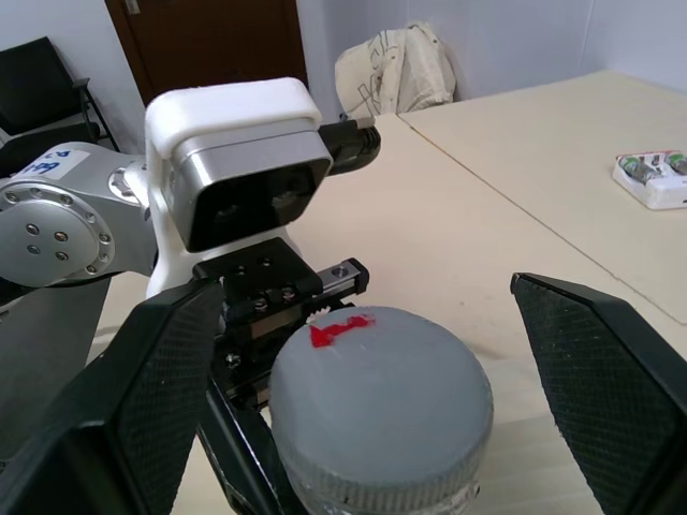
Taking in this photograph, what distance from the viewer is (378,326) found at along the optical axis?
9.6 centimetres

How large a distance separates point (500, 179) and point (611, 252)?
0.152 m

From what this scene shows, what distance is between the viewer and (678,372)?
6.0cm

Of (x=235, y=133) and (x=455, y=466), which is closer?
(x=455, y=466)

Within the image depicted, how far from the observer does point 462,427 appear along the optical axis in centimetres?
7.5

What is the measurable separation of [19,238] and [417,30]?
4.008 ft

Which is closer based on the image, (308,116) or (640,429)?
(640,429)

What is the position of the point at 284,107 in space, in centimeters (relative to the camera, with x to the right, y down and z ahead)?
(-1.3, -3.9, 11.1)

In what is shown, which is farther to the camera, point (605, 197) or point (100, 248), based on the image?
point (605, 197)

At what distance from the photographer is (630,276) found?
322mm

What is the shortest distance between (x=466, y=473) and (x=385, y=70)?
1.278m

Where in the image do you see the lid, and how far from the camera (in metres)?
(381,398), 0.080 metres

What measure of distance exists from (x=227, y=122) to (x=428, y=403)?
0.078 m

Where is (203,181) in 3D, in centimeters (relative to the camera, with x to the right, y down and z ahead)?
(-3.1, -1.7, 9.9)

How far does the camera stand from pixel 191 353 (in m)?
0.078

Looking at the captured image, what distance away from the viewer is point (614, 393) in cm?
6.7

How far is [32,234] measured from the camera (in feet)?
0.645

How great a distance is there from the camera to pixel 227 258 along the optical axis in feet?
0.487
